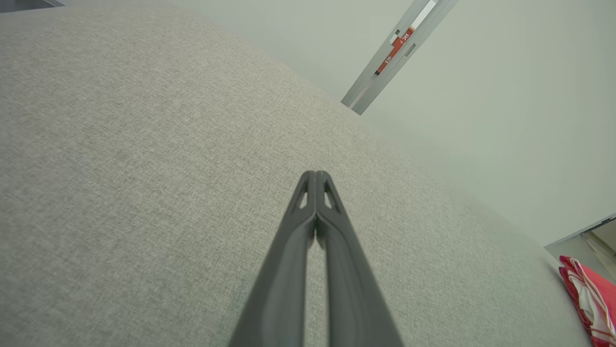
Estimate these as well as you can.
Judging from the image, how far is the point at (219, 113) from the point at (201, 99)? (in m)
~0.024 m.

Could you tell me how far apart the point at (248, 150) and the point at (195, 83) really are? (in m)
~0.099 m.

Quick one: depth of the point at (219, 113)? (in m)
~0.233 m.

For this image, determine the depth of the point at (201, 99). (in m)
~0.235 m.

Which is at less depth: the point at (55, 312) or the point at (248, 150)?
The point at (55, 312).

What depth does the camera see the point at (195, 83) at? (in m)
~0.246 m.

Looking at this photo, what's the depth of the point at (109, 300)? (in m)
~0.116 m.

